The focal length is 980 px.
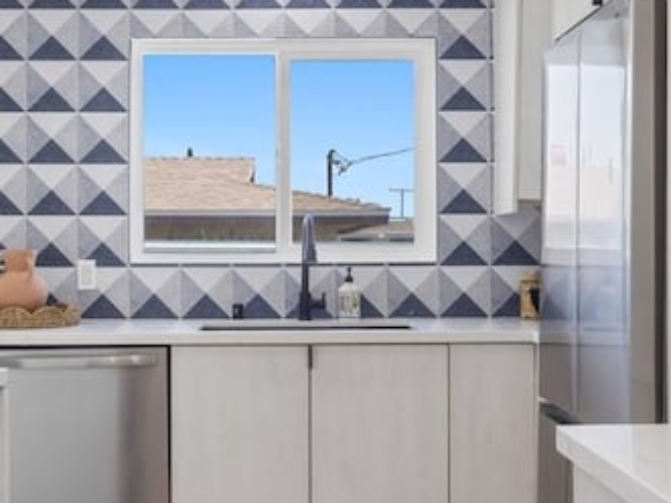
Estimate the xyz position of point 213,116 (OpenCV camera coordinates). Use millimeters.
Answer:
(-497, -551, 3989)

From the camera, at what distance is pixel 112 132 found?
3880mm

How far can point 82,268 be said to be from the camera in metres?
3.85

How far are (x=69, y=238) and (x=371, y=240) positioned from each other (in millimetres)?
1213

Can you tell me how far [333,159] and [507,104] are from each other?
0.75 m

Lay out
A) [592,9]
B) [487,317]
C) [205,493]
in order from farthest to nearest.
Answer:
[487,317] → [205,493] → [592,9]

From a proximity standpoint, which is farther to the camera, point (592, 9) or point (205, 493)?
point (205, 493)

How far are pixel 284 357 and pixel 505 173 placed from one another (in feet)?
3.73

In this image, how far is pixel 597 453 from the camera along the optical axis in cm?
135

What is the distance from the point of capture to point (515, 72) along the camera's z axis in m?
3.66

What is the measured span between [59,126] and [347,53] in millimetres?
1193

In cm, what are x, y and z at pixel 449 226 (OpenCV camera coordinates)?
(45, -10, 395)

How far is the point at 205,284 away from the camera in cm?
389

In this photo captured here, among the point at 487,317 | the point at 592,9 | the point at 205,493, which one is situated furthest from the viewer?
the point at 487,317

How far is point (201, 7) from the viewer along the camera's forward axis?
152 inches

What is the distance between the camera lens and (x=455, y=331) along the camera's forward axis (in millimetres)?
3350

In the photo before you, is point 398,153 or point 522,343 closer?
point 522,343

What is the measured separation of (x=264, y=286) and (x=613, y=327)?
1.84 metres

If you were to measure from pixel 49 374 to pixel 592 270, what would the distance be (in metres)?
1.83

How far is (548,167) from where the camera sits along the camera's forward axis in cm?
281

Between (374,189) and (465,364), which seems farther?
(374,189)

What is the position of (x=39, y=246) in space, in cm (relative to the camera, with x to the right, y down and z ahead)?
(-118, -2, 386)

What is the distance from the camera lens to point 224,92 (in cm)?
399
